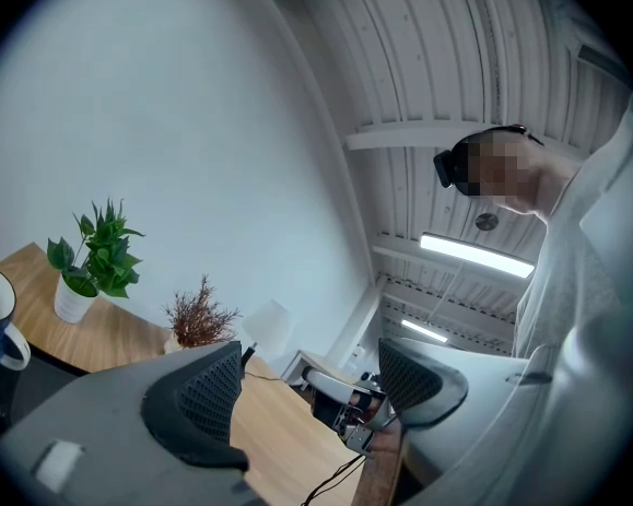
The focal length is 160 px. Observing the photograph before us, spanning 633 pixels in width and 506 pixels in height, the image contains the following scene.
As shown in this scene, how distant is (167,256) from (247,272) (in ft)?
1.799

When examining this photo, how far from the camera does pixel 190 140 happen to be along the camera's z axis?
675mm

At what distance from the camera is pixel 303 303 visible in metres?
1.692

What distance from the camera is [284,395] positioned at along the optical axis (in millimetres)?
641

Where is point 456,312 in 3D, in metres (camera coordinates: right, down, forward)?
(2.642, 1.096, 2.510)

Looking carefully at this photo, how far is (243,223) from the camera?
1055 millimetres

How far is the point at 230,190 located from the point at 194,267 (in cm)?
53.3

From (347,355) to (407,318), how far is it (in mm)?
2049

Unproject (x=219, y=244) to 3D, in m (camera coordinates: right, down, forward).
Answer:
(-0.623, -0.057, 0.957)

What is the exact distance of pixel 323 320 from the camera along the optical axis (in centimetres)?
207.6

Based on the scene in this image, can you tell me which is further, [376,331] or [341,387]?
[376,331]

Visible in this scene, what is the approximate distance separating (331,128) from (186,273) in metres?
1.675

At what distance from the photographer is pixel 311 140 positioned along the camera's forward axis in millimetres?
1309

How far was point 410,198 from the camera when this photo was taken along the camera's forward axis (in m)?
1.850

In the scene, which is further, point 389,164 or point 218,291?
point 389,164

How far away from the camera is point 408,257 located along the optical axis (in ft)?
7.431

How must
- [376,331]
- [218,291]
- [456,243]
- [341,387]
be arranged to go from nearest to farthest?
1. [341,387]
2. [218,291]
3. [456,243]
4. [376,331]

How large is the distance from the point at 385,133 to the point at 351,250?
4.703 feet

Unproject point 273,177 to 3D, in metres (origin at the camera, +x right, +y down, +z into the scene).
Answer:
(-0.314, -0.568, 1.147)

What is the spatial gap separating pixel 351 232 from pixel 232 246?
152.6 cm

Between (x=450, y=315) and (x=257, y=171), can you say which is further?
(x=450, y=315)

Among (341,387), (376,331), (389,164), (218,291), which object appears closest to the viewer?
(341,387)

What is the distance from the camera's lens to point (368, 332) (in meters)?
3.496
